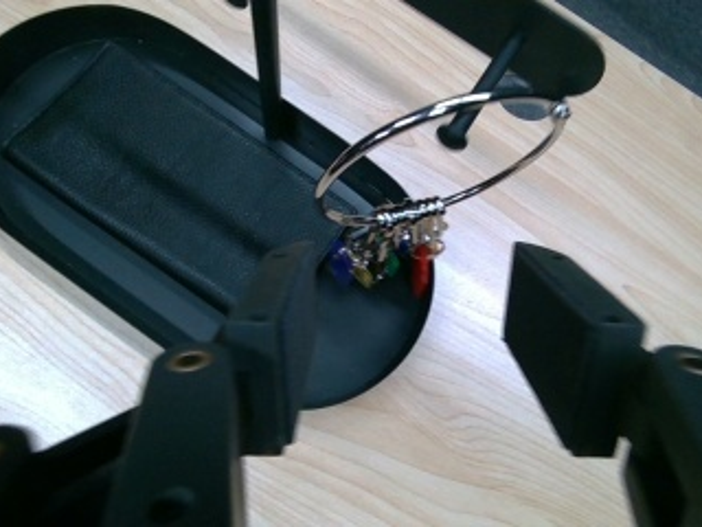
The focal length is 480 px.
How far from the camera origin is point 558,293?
8.4 centimetres

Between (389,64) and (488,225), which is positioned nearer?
(488,225)

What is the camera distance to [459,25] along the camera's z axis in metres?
0.140

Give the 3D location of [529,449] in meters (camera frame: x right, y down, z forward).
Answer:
(0.109, 0.113, 0.285)

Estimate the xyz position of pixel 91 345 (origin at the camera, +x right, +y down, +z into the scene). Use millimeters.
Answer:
(-147, 47, 275)

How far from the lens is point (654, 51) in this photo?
3.781 feet

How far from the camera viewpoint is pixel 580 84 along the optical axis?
134mm

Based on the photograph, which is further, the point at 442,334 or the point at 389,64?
the point at 389,64

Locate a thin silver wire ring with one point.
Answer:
(446, 148)

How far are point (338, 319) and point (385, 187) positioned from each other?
0.281 ft

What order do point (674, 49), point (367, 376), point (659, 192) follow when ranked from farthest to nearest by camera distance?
1. point (674, 49)
2. point (659, 192)
3. point (367, 376)

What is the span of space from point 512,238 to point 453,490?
0.163 m

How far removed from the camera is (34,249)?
0.274 meters

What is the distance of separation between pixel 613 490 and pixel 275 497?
204 millimetres

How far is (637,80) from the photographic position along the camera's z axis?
13.98 inches

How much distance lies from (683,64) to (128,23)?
4.409 ft

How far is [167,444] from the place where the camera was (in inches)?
2.23

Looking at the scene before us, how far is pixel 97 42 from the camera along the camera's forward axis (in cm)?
31.2
